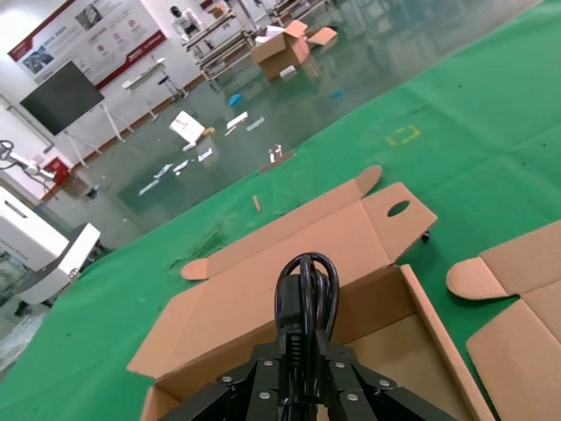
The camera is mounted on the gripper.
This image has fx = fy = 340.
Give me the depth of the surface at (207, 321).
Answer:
About 34.6 cm.
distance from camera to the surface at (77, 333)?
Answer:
About 56.7 cm.
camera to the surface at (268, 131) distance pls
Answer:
About 307.1 cm.
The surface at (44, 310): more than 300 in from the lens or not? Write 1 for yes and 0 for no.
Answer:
0
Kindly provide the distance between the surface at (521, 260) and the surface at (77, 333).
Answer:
About 63.0 cm.
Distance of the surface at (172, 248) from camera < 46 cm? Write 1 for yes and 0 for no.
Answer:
0
